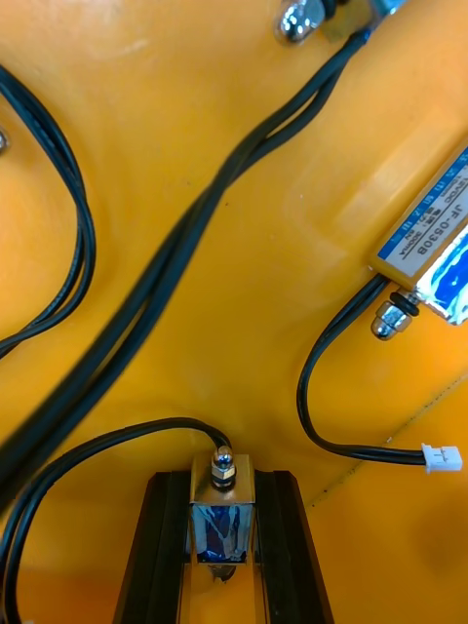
How long would a straight line from pixel 343,374 to pixel 38,307 be? [cm]
Somewhere around 6.9 cm.
I'd like the distance from the camera to pixel 343,374. [cm]
9.3 cm or so.
How far is pixel 314,166 from where the picture was taken? [cm]
Estimated at 6.6 cm.
Looking at this photo, what's the depth of pixel 163,438? [cm]
9.4 cm.
Pixel 452,431 nearer to the lens than pixel 38,307? Yes or no?
no
